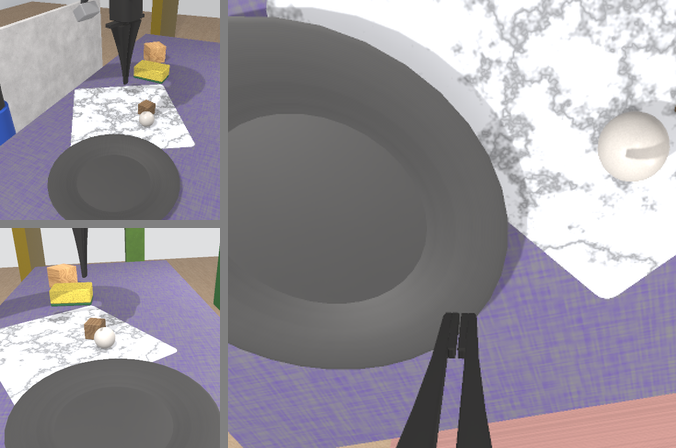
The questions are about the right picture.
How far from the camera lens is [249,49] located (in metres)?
0.233

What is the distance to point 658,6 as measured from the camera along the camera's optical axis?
21.8 centimetres

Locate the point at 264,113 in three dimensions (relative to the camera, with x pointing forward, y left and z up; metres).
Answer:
(0.261, 0.099, 0.059)

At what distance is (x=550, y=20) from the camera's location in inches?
8.92

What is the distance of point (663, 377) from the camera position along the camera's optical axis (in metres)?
0.355

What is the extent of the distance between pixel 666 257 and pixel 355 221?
7.91 inches

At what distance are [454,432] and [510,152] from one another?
587mm

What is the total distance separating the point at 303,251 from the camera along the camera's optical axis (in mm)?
309

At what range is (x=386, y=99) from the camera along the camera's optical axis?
9.53 inches

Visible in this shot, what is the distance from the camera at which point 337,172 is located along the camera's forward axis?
0.277m

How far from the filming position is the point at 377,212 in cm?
28.9

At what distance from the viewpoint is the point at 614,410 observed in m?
0.664

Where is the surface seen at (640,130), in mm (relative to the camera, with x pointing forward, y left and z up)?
(221, -92, 46)

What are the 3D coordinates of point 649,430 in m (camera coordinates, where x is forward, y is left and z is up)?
(0.621, -0.275, -0.288)
